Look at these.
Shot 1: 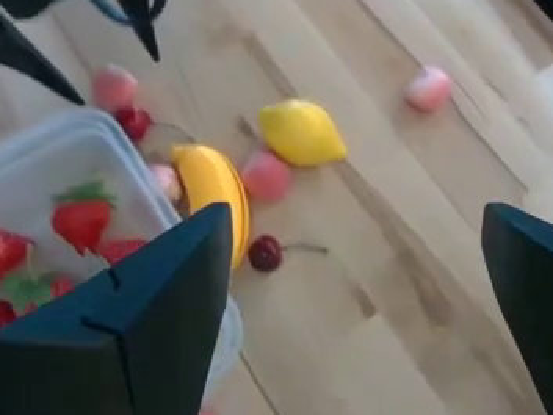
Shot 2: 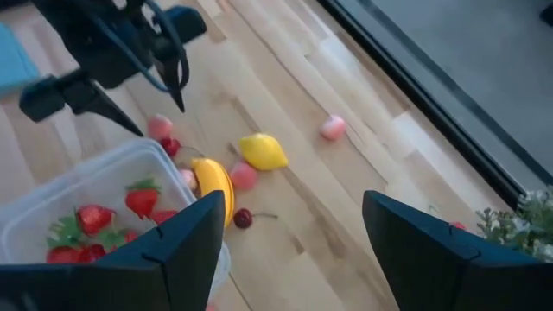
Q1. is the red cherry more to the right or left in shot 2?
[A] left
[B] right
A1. A

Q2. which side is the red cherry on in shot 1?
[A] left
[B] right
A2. A

